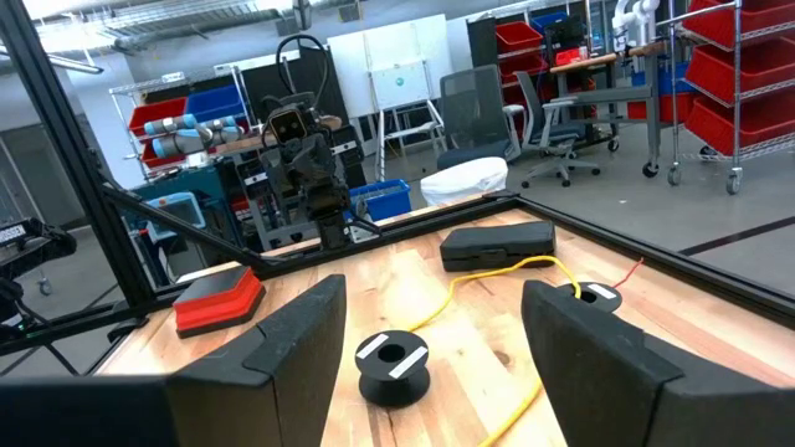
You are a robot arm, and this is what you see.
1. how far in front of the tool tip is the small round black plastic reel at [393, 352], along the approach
0.217 meters
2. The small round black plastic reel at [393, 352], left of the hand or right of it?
left
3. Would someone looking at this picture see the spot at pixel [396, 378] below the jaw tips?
yes
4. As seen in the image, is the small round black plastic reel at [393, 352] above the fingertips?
no
